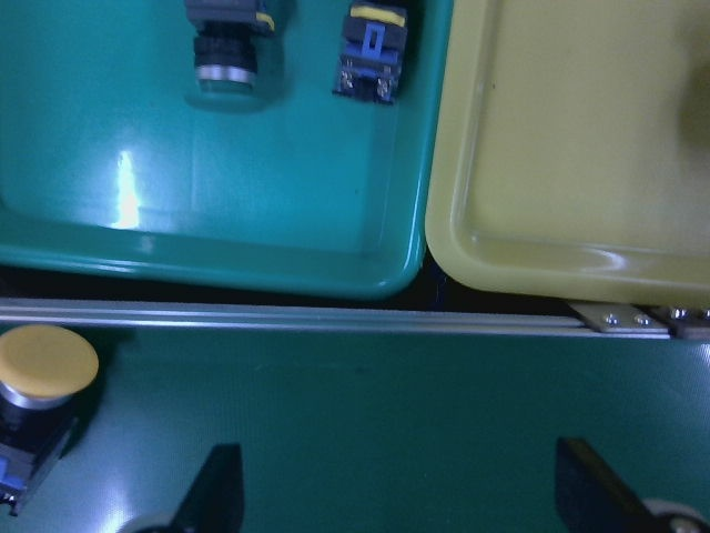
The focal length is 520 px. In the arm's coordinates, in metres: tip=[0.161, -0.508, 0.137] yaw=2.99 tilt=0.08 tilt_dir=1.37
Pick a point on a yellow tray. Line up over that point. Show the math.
Yellow tray: pixel (570, 189)
Going straight down, the gripper lands at: (384, 363)
Gap right in the image ~ 0.105 m
Gap up in the image ~ 0.073 m
Image right, in the arm's axes = (cos(yaw), sin(yaw)) = (cos(2.99), sin(2.99)) = (-0.989, 0.151)
Image up, in the arm's axes = (-sin(yaw), cos(yaw)) = (-0.151, -0.989)
Move = gap right * image right + gap up * image up = 0.105 * (-0.989, 0.151) + 0.073 * (-0.151, -0.989) = (-0.115, -0.056) m
New position = tip + move = (0.161, -0.508) + (-0.115, -0.056) = (0.046, -0.564) m
Length of the move = sqrt((-0.115)**2 + (-0.056)**2) = 0.128 m
Lined up before moving (within 0.02 m)? 0.128 >= 0.02, so no
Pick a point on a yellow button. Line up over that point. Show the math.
Yellow button: pixel (48, 361)
Going straight down, the gripper lands at: (384, 363)
Gap right in the image ~ -0.136 m
Gap up in the image ~ 0.013 m
Image right, in the arm's axes = (cos(yaw), sin(yaw)) = (cos(2.99), sin(2.99)) = (-0.989, 0.151)
Image up, in the arm's axes = (-sin(yaw), cos(yaw)) = (-0.151, -0.989)
Move = gap right * image right + gap up * image up = -0.136 * (-0.989, 0.151) + 0.013 * (-0.151, -0.989) = (0.133, -0.033) m
New position = tip + move = (0.161, -0.508) + (0.133, -0.033) = (0.294, -0.541) m
Length of the move = sqrt(0.133**2 + (-0.033)**2) = 0.137 m
Lined up before moving (within 0.02 m)? 0.137 >= 0.02, so no
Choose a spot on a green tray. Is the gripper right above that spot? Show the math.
Green tray: pixel (286, 188)
Going straight down, the gripper lands at: (384, 363)
Gap right in the image ~ -0.049 m
Gap up in the image ~ 0.076 m
Image right, in the arm's axes = (cos(yaw), sin(yaw)) = (cos(2.99), sin(2.99)) = (-0.989, 0.151)
Image up, in the arm's axes = (-sin(yaw), cos(yaw)) = (-0.151, -0.989)
Move = gap right * image right + gap up * image up = -0.049 * (-0.989, 0.151) + 0.076 * (-0.151, -0.989) = (0.037, -0.083) m
New position = tip + move = (0.161, -0.508) + (0.037, -0.083) = (0.198, -0.591) m
Length of the move = sqrt(0.037**2 + (-0.083)**2) = 0.091 m
Lined up (within 0.02 m)? 0.091 >= 0.02, so no
